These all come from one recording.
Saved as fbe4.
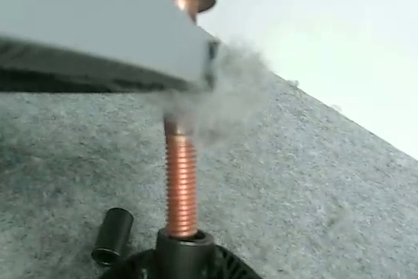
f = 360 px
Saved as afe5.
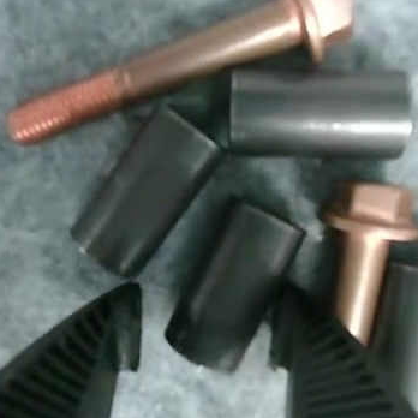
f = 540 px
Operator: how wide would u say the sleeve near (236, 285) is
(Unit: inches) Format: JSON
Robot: {"answer_in": 0.6}
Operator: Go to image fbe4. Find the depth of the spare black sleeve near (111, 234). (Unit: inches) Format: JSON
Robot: {"answer_in": 8.3}
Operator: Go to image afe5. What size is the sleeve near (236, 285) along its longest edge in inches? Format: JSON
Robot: {"answer_in": 1.3}
